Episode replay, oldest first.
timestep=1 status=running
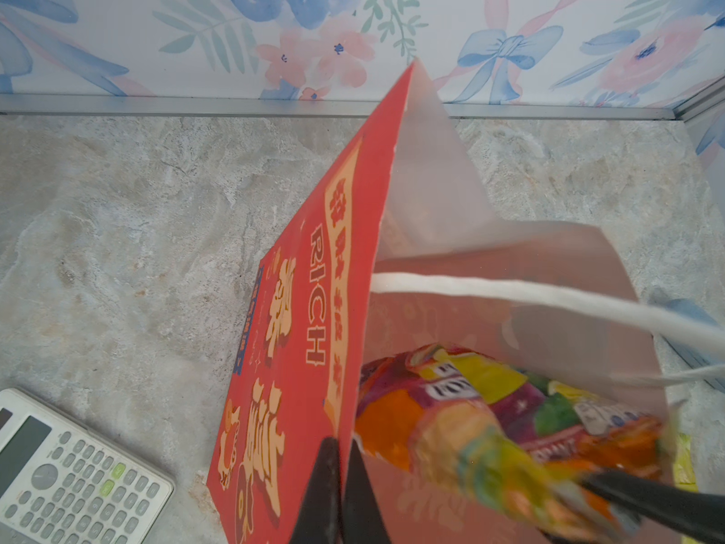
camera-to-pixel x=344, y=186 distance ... 11 centimeters.
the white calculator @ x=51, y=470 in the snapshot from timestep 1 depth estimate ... 24 centimeters.
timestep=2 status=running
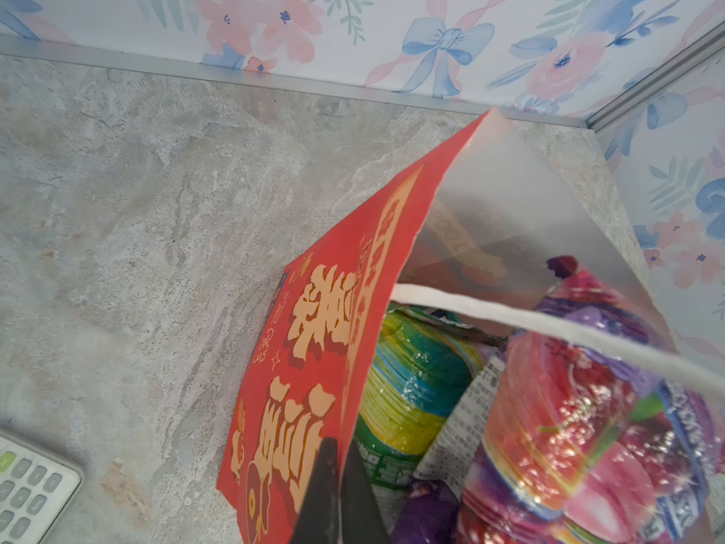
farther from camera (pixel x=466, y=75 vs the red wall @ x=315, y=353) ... Pixel x=466, y=75.
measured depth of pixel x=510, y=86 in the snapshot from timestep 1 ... 51 centimeters.
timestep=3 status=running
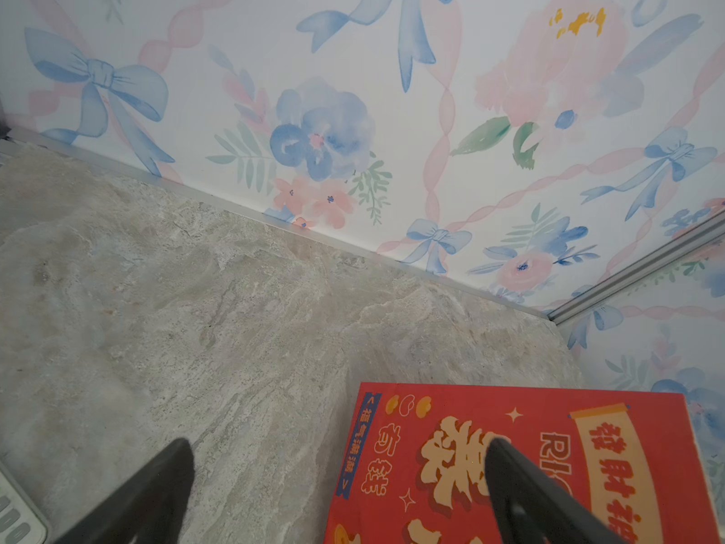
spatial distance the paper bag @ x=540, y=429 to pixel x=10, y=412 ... 41 centimeters.
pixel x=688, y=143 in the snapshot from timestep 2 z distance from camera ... 65 centimeters.
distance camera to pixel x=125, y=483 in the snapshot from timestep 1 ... 25 centimeters.
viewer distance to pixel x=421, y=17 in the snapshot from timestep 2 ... 42 centimeters.
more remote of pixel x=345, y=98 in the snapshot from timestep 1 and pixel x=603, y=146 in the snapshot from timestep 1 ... Pixel x=603, y=146 in the snapshot from timestep 1.
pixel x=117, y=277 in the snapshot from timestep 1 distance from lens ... 30 centimeters.
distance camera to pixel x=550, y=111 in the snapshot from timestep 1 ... 55 centimeters.
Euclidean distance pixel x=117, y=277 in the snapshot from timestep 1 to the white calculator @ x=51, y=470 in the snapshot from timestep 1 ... 16 centimeters.
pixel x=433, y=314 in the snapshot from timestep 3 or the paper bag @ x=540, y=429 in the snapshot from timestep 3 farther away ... Pixel x=433, y=314 in the snapshot from timestep 3.
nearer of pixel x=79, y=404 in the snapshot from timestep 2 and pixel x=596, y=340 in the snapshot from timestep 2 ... Pixel x=596, y=340 in the snapshot from timestep 2.
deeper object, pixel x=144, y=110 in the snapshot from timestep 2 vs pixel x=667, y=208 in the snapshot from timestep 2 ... Pixel x=667, y=208 in the snapshot from timestep 2.
